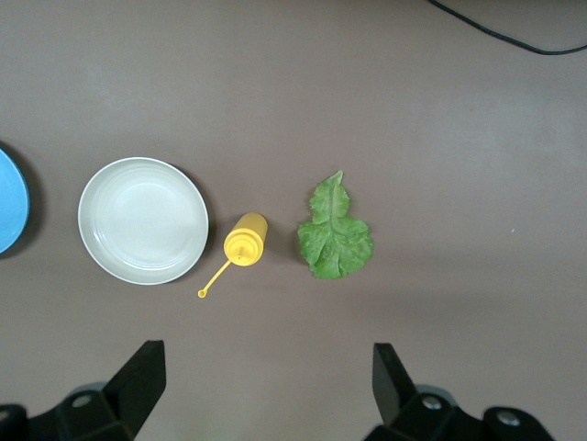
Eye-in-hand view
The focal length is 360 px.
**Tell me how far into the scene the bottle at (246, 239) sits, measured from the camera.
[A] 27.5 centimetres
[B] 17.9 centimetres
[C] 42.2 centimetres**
C

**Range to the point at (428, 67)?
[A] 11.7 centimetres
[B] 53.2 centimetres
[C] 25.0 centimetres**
B

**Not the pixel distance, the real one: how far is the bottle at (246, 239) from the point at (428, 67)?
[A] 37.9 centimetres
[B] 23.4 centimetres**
A

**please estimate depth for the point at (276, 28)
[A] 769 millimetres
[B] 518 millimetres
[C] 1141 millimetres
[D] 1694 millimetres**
B

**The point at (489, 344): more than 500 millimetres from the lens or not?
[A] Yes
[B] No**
A

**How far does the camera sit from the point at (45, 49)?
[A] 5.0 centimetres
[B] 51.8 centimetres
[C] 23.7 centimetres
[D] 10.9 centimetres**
B

